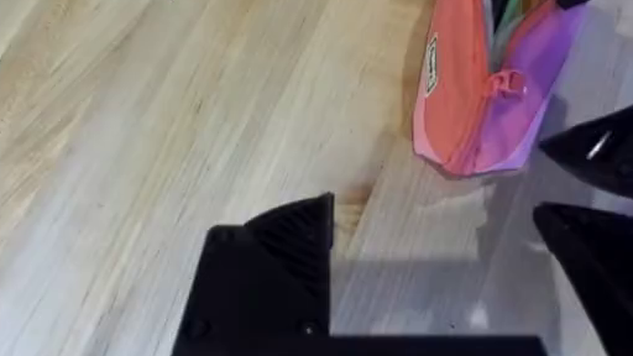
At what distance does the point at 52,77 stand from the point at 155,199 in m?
0.138

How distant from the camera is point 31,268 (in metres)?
0.326

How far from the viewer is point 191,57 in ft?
1.176

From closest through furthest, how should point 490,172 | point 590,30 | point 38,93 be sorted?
1. point 490,172
2. point 590,30
3. point 38,93

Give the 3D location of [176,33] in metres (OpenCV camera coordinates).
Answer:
(-0.112, -0.115, 0.365)

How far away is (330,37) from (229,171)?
130 mm

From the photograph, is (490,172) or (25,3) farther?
(25,3)

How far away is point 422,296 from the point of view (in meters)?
0.294

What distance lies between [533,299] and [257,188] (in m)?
0.200

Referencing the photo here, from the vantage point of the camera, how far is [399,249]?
303 mm

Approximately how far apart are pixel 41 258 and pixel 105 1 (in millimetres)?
211

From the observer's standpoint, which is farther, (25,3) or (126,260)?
(25,3)

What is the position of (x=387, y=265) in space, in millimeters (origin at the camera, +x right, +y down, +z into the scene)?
(48, 59, 301)

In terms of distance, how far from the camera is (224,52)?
0.357 metres

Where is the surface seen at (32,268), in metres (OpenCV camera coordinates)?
(-0.200, 0.064, 0.326)

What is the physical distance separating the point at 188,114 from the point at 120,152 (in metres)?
0.058

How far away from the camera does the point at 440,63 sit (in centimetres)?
27.7

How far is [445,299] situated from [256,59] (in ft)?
0.735

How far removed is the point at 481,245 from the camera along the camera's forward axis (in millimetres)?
298

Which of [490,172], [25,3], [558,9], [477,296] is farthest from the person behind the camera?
[25,3]

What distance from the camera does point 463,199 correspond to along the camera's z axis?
12.12 inches

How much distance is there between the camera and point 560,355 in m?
0.275

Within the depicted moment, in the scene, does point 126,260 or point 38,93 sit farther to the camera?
point 38,93
